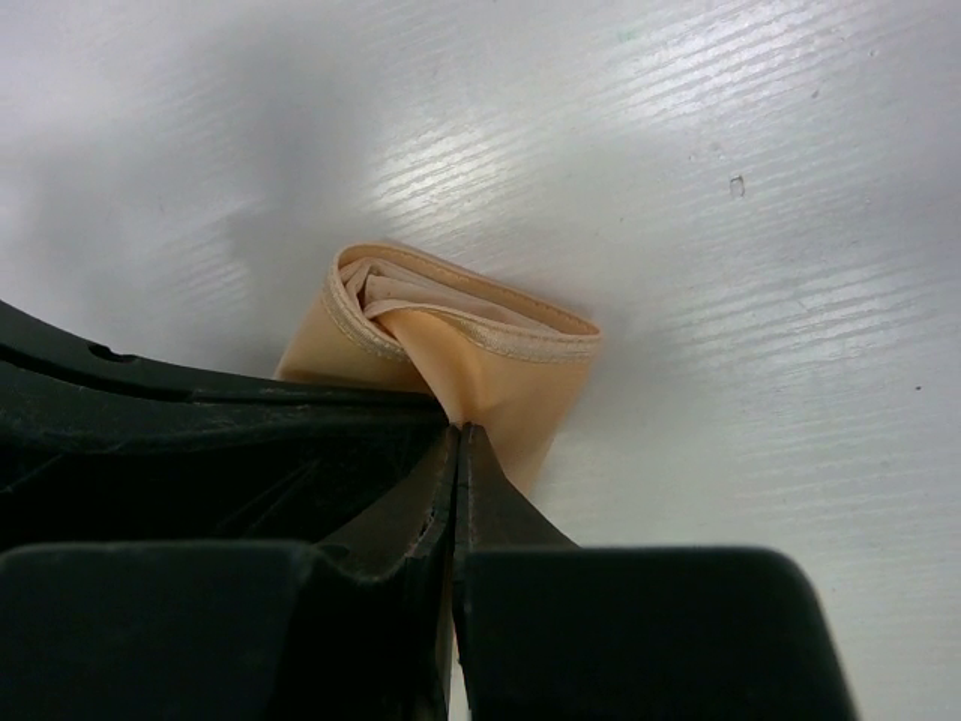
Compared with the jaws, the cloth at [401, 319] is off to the left.
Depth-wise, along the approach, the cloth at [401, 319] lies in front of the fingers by 2.2 cm.
